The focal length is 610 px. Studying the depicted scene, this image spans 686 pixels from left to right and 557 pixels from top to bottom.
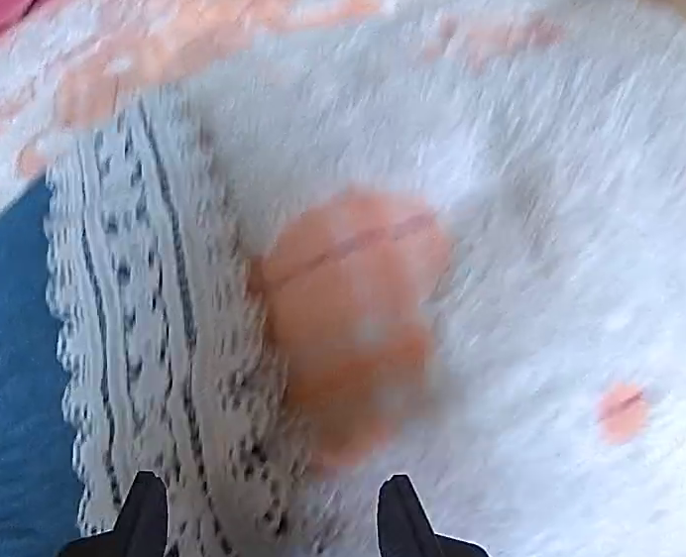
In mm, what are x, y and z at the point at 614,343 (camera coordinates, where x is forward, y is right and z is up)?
(155, 75, -16)

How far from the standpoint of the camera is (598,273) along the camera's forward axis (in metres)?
0.162

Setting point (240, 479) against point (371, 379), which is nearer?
point (240, 479)

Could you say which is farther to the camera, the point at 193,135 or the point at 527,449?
the point at 193,135

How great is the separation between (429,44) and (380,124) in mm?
68

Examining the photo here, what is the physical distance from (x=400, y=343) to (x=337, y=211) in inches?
2.13

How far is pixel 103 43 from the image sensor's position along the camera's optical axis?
461 millimetres

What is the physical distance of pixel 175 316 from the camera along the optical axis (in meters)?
0.173

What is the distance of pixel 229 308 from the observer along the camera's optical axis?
0.169 meters

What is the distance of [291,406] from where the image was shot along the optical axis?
0.167 m

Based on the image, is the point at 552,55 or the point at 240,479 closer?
the point at 240,479

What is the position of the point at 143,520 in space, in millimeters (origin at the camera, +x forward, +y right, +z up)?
(95, -34, -42)

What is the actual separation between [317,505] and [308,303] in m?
0.060

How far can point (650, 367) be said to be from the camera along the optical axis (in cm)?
15.2

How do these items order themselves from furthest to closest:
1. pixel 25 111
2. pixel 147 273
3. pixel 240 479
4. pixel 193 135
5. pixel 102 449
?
pixel 25 111 > pixel 193 135 > pixel 147 273 > pixel 102 449 > pixel 240 479

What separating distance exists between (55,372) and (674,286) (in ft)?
0.658

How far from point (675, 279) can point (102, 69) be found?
0.405m

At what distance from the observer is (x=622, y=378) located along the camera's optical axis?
6.02 inches

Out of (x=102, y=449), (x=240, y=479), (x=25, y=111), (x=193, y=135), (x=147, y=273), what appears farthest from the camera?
(x=25, y=111)

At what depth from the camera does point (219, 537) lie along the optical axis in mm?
137

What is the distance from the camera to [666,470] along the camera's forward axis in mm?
149

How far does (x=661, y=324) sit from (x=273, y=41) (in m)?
0.259

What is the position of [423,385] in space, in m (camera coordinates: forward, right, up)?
(0.162, 0.022, -0.028)
